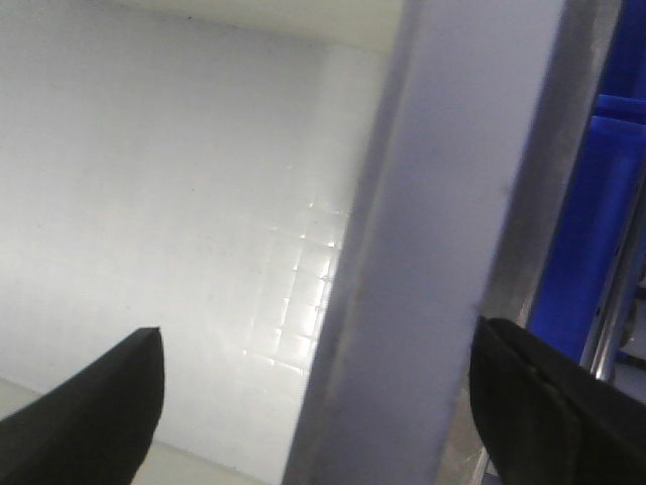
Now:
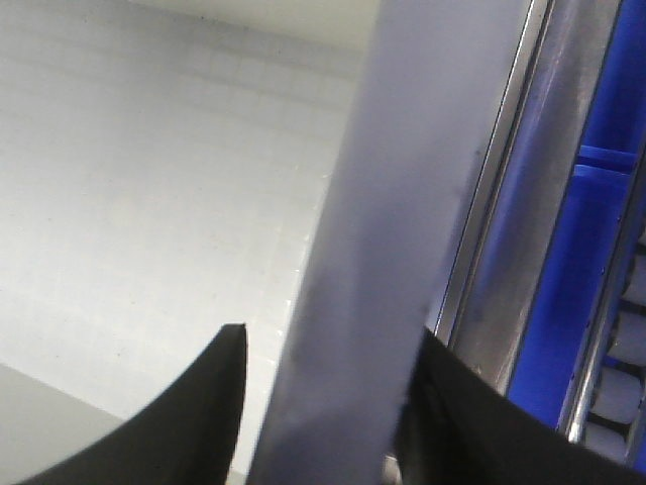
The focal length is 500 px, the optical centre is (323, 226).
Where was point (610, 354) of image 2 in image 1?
[625, 354]
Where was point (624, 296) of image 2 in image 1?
[640, 284]
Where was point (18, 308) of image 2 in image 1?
out of view
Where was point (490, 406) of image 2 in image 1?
on the gripper
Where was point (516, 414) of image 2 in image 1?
on the gripper
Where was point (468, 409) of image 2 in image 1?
on the gripper
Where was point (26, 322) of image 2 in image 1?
out of view
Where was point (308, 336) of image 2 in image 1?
on the gripper
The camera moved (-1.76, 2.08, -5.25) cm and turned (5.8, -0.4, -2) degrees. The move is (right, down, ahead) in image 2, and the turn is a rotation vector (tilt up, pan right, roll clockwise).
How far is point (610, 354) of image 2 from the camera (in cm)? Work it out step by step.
Match in image 1: (625, 354)
Lens distortion: small
With the camera's turn undone = (625, 354) rotated by (-5.8, 0.4, 2) degrees = (634, 421)
Disparity in y = 421 - 354 = 67 px
Pixels from centre = 421 - 226 = 195 px
Depth = (focal length * move down - pixels from centre * move ahead) / disparity = (500 * 2.08 - 195 * (-5.25)) / 67 = (1040 - (-1023.75)) / 67 = 2063.75 / 67 = 30.8 cm
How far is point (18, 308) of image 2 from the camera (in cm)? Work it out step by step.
Match in image 1: out of view, so can't triangulate
Depth ~ 33.2 cm
